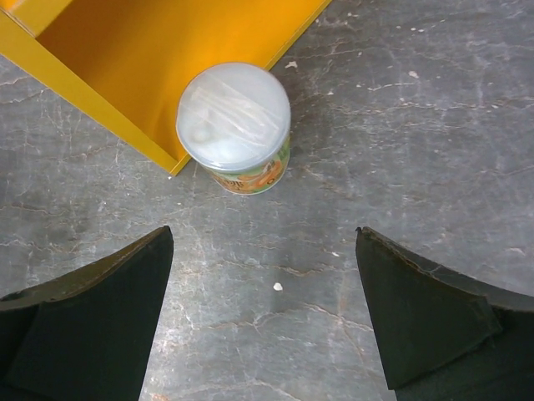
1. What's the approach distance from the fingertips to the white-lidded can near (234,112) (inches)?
That'd be 3.7 in.
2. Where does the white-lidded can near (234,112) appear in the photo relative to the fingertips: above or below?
The white-lidded can near (234,112) appears above the fingertips in the photo.
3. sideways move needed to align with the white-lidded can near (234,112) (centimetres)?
Around 1.8 cm to the left.
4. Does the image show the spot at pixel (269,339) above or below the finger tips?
In the image, the spot at pixel (269,339) is below the finger tips.
